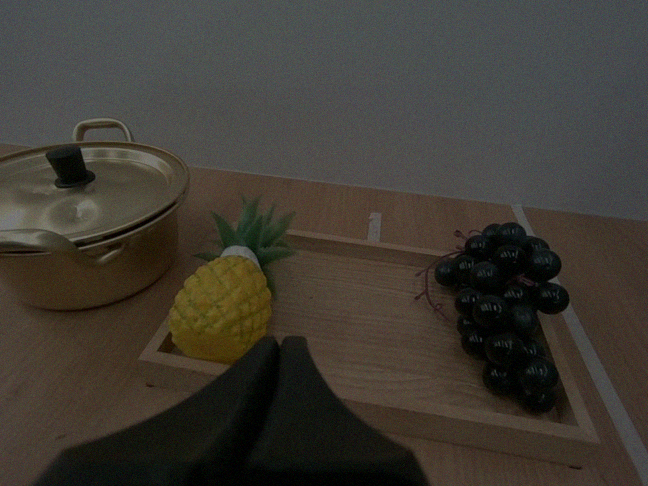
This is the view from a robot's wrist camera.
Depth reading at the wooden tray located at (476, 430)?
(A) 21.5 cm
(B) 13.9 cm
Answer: A
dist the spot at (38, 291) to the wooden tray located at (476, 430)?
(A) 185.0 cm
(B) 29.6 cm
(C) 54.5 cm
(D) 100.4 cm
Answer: B
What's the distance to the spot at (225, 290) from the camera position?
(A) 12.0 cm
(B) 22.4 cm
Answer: B
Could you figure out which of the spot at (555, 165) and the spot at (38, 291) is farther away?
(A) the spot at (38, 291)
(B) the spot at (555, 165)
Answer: B
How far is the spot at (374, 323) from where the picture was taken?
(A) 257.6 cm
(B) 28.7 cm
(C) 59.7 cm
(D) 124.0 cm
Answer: B
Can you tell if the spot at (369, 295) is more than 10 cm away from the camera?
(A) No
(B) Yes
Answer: B
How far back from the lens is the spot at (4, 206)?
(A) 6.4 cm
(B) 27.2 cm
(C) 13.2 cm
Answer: B
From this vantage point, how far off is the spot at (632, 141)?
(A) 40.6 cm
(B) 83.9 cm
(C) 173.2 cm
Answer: A
